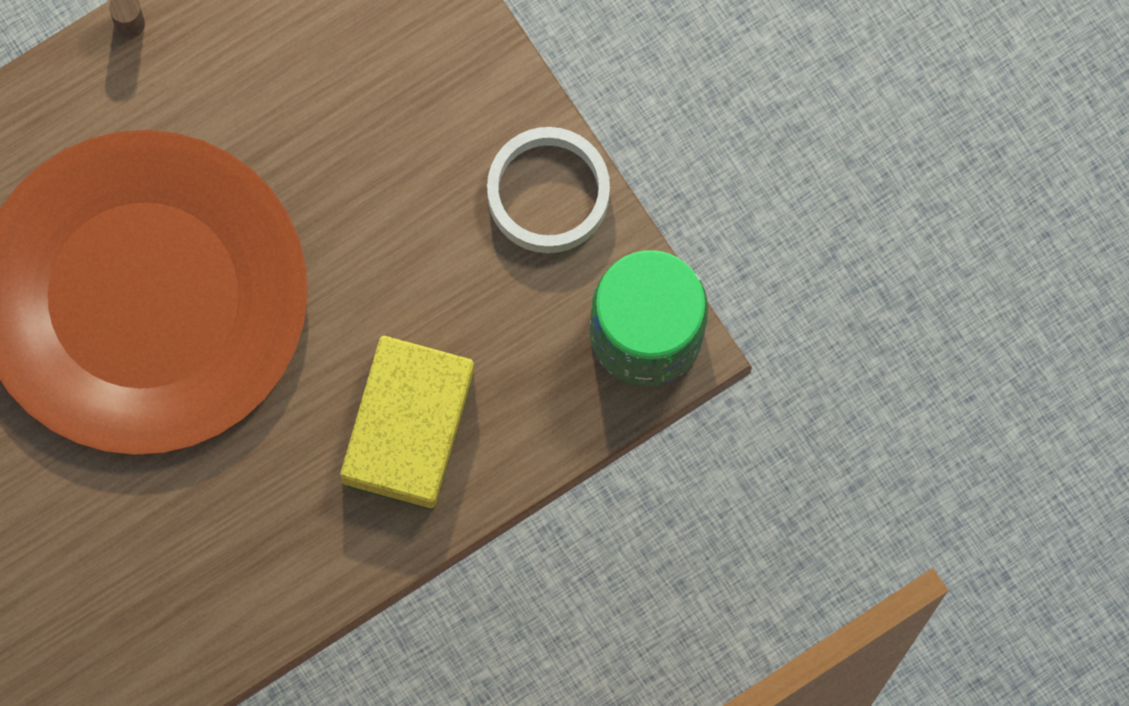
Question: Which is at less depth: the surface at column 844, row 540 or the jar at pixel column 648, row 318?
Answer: jar at pixel column 648, row 318

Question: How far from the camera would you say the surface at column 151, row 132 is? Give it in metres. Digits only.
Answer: 3.23

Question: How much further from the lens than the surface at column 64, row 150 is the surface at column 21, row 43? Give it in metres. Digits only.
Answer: 0.90

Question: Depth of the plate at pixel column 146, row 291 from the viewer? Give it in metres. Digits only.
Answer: 3.22

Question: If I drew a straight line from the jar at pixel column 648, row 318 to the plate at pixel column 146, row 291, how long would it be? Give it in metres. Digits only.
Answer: 0.39

